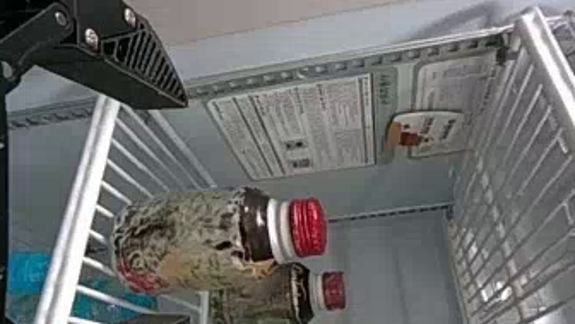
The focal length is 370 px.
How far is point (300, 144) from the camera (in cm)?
37.5
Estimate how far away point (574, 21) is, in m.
0.256
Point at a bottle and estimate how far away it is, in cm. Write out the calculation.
Pixel: (201, 240)
Opposite edges: (112, 247), (325, 230)
Size in pixels = √((325 - 112)² + (247 - 230)²) = 214 px
Actual size ≈ 13.0 cm
Depth = focal length × actual size / size in pixels = 370 × 13.0 / 214 = 22.5 cm
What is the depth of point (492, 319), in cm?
38.4
